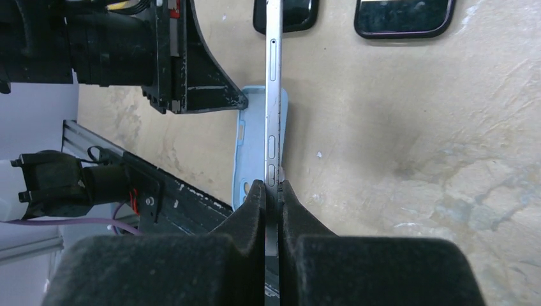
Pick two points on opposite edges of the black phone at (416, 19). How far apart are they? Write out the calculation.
Real size ≈ 7.3 cm
Endpoints: (355, 19), (451, 19)
Size in the image = 451 - 355 = 96 px
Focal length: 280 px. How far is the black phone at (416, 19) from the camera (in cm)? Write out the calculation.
Distance = focal length * real size / size in the image = 280 * 7.3 / 96 = 21.3 cm
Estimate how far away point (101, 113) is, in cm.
53.4
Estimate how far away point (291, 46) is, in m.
0.29
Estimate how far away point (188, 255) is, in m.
0.03
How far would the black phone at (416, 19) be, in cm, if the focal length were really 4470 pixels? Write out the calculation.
Distance = focal length * real size / size in the image = 4470 * 7.3 / 96 = 339.9 cm
